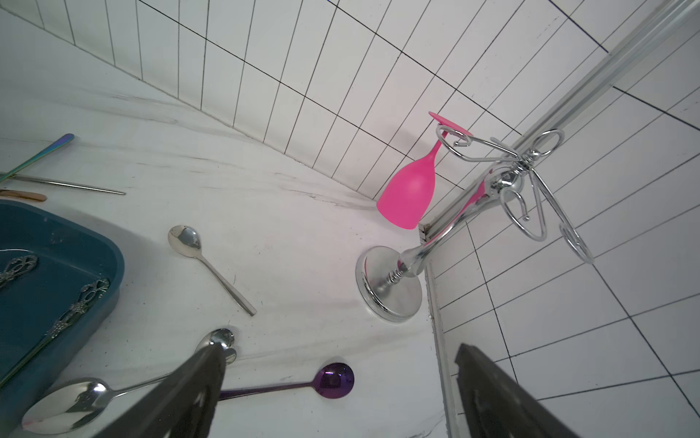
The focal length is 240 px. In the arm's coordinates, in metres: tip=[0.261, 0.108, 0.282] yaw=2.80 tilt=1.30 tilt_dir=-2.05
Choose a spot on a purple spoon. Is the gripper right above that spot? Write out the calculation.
Purple spoon: pixel (334, 379)
Spot straight below the gripper: below the image
Offset right in the image ≈ 0.109 m
Offset up in the image ≈ 0.063 m
Image right, in the arm's axes = (cos(yaw), sin(yaw)) = (cos(2.80), sin(2.80)) = (-0.942, 0.335)
Image up, in the arm's axes = (-sin(yaw), cos(yaw)) = (-0.335, -0.942)
Move = offset right × image right + offset up × image up = 0.109 × (-0.942, 0.335) + 0.063 × (-0.335, -0.942) = (-0.124, -0.023) m
New position = tip + move = (0.261, 0.108) + (-0.124, -0.023) = (0.137, 0.085) m
Length of the move = √((-0.124)² + (-0.023)²) = 0.126 m
Lined up (within 0.02 m)? 0.126 ≥ 0.02, so no
